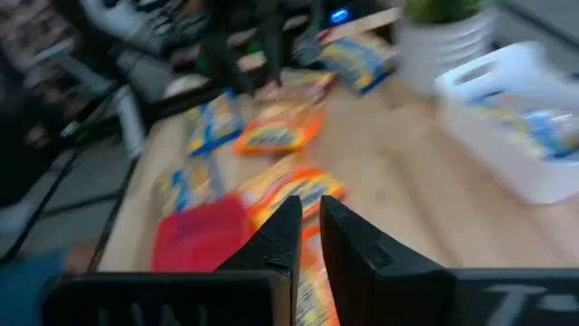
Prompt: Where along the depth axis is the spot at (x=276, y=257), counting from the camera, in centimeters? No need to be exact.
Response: 6

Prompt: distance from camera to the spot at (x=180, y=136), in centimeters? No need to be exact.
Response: 65

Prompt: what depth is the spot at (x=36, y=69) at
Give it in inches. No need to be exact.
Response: 92

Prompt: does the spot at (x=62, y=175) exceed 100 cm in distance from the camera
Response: yes

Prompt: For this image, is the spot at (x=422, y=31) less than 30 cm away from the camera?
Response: no

